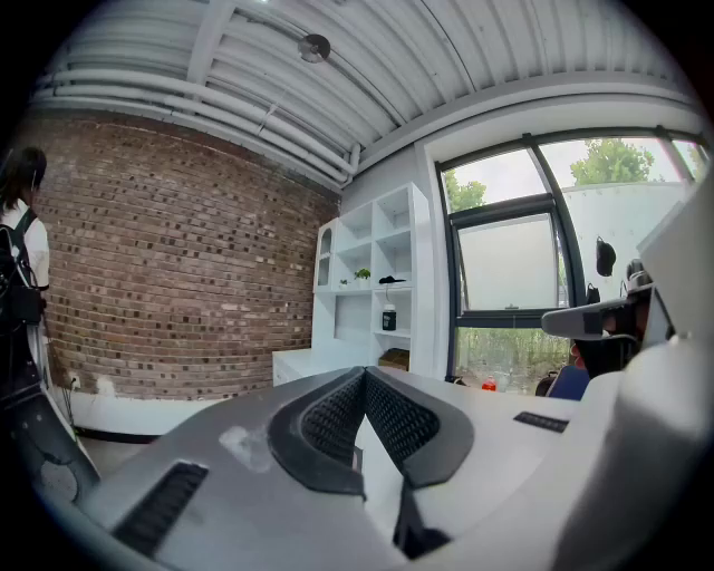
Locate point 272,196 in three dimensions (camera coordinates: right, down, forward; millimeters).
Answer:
(-793, -802, 1332)

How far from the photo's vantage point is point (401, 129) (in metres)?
1.258

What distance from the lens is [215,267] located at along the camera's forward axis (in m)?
1.006

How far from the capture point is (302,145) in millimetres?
1226

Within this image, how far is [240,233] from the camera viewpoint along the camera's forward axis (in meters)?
1.140

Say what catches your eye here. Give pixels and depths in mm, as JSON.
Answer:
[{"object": "desk", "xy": [308, 363], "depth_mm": 1035}]

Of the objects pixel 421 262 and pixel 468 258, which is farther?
pixel 468 258

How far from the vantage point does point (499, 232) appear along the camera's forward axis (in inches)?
42.25

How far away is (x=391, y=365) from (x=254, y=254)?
1279mm

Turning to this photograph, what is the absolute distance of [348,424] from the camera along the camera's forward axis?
0.276 ft

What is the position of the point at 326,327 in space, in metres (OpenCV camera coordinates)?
(-0.314, 0.395, 1.524)

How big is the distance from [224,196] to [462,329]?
2.128 metres

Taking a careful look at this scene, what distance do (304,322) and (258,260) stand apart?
68.8cm

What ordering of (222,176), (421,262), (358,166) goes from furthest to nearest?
1. (358,166)
2. (222,176)
3. (421,262)

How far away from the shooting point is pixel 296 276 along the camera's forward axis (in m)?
1.487

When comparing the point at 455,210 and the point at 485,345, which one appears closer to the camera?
the point at 485,345

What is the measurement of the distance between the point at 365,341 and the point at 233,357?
1.048 m

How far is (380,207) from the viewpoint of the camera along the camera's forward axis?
44.10 inches
